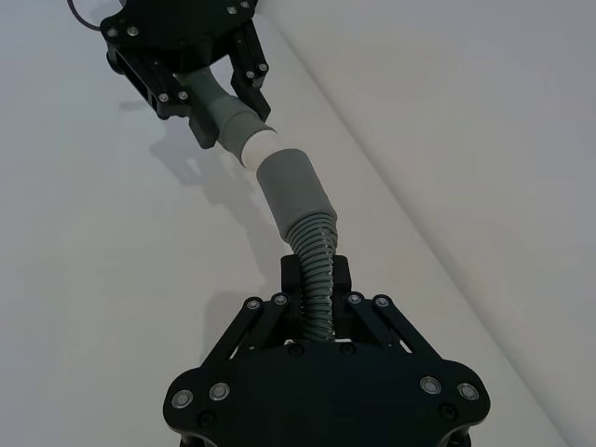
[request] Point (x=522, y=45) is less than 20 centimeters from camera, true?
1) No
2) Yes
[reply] 1
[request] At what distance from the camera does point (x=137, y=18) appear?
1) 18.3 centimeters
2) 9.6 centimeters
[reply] 1
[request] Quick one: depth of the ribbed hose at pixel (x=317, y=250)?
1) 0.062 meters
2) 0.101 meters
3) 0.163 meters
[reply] 3
